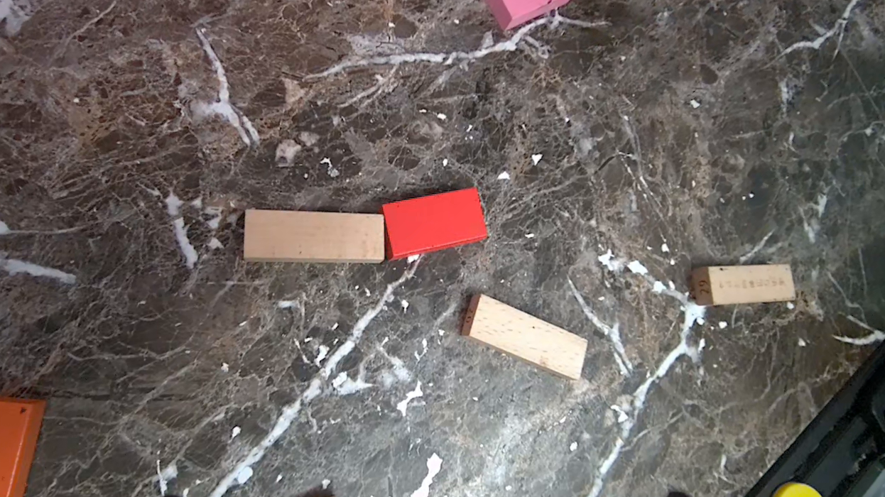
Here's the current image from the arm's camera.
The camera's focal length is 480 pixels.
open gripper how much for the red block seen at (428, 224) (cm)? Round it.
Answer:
About 3cm
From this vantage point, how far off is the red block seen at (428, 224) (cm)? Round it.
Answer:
About 28cm
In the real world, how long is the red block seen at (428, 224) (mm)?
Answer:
About 60mm
